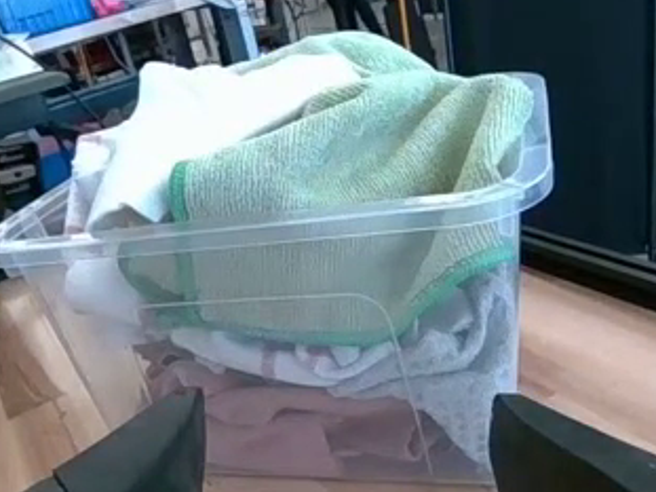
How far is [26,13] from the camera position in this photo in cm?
227.6

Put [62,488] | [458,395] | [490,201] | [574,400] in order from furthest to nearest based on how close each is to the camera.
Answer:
[574,400]
[458,395]
[490,201]
[62,488]

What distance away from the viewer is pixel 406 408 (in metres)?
0.303

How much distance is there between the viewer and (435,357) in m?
0.279

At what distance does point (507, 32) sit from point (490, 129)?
67.79 inches

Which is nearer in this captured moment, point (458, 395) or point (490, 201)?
point (490, 201)

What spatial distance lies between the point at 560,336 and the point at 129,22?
229.6cm

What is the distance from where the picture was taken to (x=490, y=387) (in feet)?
0.921

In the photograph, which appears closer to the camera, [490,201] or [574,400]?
[490,201]

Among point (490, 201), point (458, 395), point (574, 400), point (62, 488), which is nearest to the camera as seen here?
point (62, 488)

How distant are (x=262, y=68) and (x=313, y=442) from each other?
0.191m

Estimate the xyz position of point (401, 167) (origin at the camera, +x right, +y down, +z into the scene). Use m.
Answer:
(0.030, -0.031, 0.287)

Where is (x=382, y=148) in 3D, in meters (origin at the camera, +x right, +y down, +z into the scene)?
(0.022, -0.039, 0.290)

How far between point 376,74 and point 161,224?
12.5 cm

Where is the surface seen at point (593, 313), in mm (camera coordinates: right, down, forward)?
(164, 43, 434)

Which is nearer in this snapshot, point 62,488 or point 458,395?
point 62,488

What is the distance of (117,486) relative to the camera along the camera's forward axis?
69 mm

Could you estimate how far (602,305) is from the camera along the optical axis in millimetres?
441

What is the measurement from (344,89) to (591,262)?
0.249m

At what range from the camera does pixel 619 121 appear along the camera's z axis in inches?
74.87

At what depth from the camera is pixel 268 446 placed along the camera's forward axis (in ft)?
1.117

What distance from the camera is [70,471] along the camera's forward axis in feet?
0.238

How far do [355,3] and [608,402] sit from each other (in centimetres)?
380.6
